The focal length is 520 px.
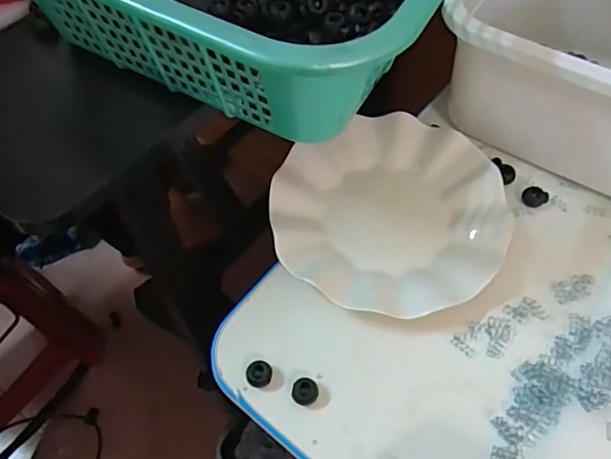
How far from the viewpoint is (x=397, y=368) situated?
361 mm

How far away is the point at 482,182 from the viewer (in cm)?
42.5

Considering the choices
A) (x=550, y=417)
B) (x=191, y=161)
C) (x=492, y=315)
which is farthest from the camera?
(x=191, y=161)

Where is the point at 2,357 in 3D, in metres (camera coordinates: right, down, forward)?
(-0.609, 0.257, 1.042)

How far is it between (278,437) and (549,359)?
194 millimetres

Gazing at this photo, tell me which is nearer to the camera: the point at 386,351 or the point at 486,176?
the point at 386,351

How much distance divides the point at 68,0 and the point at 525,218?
14.45 inches

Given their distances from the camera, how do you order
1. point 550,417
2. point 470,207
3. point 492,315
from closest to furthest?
point 550,417
point 492,315
point 470,207

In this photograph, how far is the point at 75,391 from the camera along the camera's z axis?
1.001 m

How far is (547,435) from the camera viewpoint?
0.335 metres

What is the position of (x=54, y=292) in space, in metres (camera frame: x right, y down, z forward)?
(-0.435, 0.109, 0.900)

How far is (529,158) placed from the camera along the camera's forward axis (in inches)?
17.68

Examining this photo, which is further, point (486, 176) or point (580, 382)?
point (486, 176)

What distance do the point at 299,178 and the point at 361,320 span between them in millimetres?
128

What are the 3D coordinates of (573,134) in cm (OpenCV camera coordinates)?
(20.6, -7.3, 39.8)

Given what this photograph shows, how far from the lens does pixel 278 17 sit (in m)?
0.362

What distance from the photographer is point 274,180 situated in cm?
41.6

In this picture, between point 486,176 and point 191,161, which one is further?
point 191,161

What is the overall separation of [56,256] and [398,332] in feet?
3.161

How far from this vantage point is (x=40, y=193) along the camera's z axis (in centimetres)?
45.8

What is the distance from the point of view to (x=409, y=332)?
0.374m

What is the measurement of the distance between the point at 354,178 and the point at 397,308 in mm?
126

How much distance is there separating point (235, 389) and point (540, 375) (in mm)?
209
